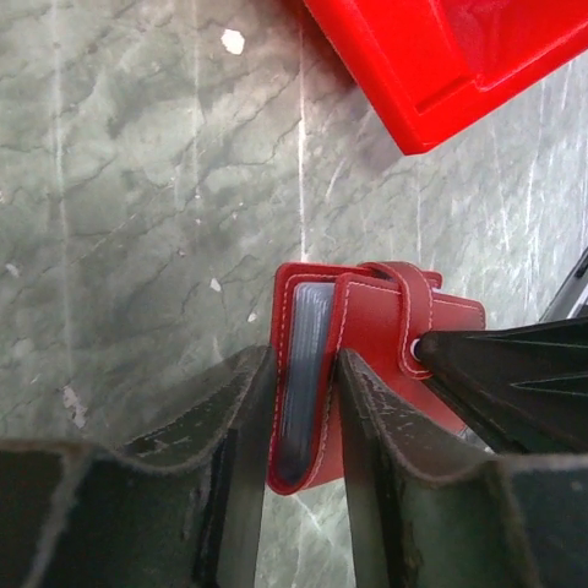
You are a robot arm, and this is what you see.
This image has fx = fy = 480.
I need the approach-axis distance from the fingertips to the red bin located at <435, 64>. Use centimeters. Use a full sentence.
Projected onto the approach axis, the distance from the fingertips to the red bin located at <435, 64> comes to 5.7 centimeters.
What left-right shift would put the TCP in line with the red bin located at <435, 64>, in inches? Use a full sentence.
Relative to the jaws, the side-to-side position of the red bin located at <435, 64> is 1.3 inches to the right.
